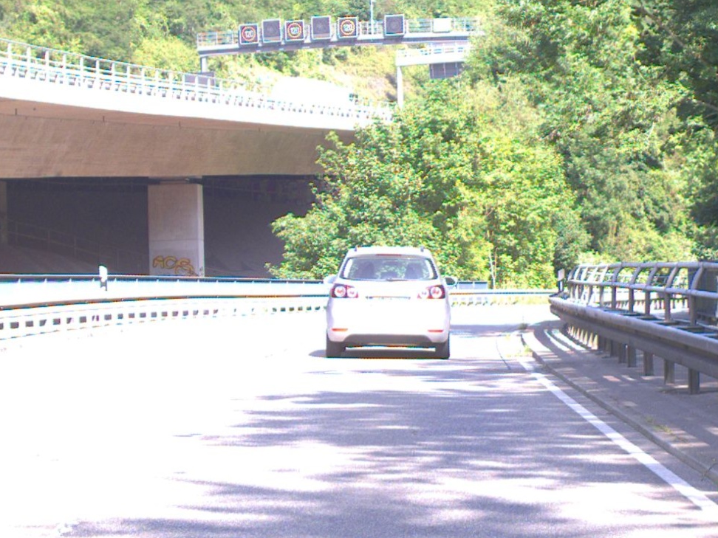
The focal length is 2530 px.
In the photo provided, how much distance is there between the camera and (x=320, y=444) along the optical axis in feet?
61.6

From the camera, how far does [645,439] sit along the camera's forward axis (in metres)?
19.1

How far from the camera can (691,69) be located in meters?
46.1

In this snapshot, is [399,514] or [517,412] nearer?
[399,514]

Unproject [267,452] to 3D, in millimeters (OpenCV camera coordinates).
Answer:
(-654, 1301, 18038)

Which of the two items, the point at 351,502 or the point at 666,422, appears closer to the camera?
the point at 351,502

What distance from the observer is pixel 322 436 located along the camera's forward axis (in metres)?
19.6

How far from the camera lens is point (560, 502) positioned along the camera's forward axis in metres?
14.8

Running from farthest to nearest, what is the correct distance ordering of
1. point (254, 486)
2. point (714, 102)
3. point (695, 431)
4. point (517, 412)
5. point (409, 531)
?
1. point (714, 102)
2. point (517, 412)
3. point (695, 431)
4. point (254, 486)
5. point (409, 531)

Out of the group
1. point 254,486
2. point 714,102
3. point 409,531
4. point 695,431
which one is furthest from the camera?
point 714,102

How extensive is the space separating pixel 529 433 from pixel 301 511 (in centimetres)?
614

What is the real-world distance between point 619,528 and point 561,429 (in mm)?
6883

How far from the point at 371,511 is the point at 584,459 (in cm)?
377

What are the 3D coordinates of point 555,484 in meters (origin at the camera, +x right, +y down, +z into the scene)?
(1.23, 1.34, 15.78)

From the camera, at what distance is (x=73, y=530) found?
13.2 m

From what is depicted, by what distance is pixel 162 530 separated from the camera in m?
13.2

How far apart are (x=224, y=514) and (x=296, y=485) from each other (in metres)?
1.75

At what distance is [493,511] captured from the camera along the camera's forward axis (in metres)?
14.2

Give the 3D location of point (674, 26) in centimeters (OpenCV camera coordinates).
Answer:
(579, -441, 4636)

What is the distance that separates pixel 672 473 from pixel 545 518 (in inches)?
108

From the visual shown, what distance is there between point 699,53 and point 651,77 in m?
1.68

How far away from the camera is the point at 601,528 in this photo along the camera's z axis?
44.0 feet

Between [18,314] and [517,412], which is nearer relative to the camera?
[517,412]
